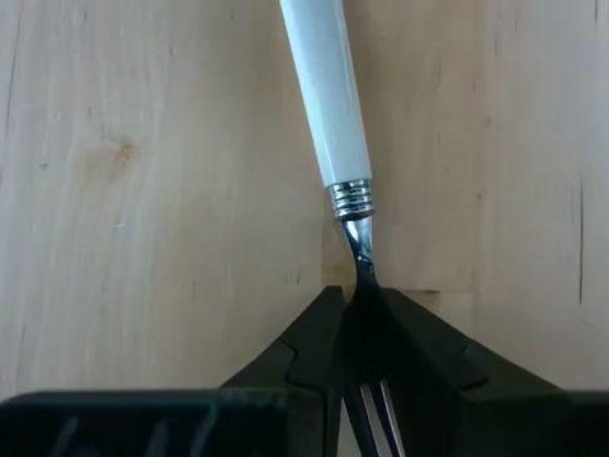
the handle near [327, 114] camera distance:
9 cm
the surface at [229, 406] depth from viewpoint:
3 cm
the tines near [362, 406] distance from lens:
9 cm
depth reading for the surface at [605, 67]:
10 cm
